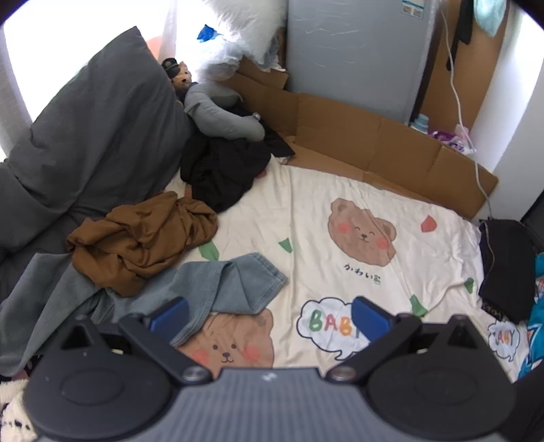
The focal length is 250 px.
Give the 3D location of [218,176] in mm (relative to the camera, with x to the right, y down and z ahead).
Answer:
(-146, -182, 686)

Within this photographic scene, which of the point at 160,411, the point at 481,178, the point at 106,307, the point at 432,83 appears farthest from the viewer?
the point at 432,83

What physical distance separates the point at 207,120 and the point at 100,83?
33.6 centimetres

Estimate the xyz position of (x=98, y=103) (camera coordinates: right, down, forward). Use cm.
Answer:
(-41.9, -33.3, 43.8)

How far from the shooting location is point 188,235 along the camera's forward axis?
1.985 ft

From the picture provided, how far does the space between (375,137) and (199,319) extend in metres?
0.758

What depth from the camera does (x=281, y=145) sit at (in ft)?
2.819

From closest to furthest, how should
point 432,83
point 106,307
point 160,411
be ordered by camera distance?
point 160,411 < point 106,307 < point 432,83

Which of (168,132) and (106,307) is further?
(168,132)

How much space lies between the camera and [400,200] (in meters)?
0.745

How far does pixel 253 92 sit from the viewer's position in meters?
0.797

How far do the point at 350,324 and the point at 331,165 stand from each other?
0.577 metres

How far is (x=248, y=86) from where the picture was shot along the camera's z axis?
0.781 meters

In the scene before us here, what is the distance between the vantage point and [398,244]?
0.642 meters

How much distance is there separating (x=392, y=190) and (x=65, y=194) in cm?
97.2

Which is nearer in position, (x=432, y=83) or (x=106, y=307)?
(x=106, y=307)

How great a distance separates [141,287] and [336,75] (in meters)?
0.832

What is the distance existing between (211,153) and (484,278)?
89.8 centimetres

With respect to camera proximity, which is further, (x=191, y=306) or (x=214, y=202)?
(x=214, y=202)

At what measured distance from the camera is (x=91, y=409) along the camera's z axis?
0.121 feet

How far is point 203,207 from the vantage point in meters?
0.661

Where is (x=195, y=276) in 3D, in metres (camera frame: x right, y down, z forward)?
(-0.172, 0.082, 0.560)

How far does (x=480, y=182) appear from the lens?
23.04 inches
